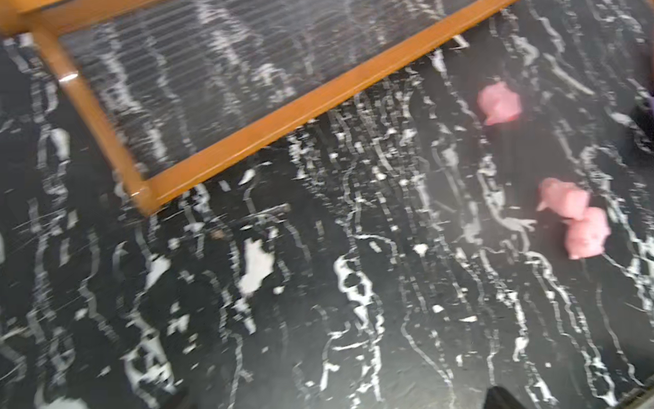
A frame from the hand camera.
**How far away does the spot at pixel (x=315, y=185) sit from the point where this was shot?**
Maybe 315 mm.

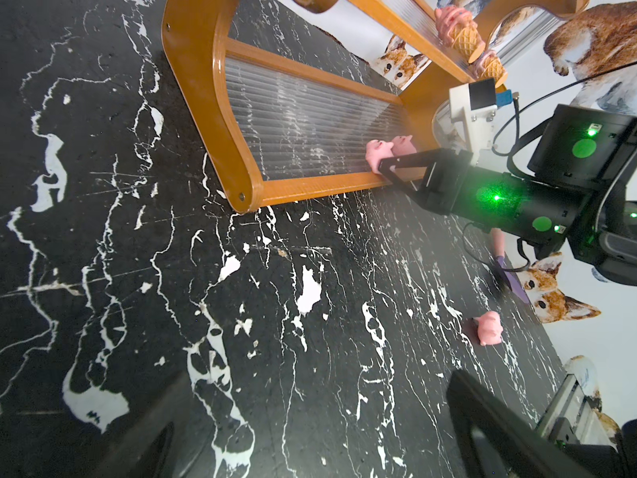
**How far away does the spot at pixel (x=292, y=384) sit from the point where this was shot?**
Maybe 197 mm.

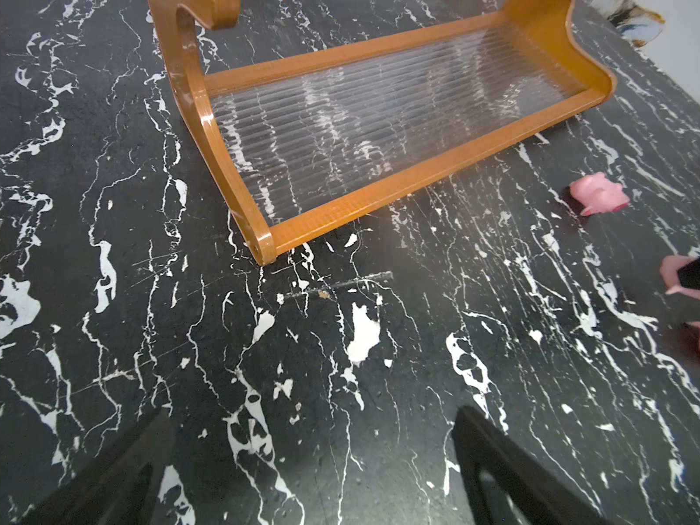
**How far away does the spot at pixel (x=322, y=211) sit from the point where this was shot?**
Maybe 231 mm.

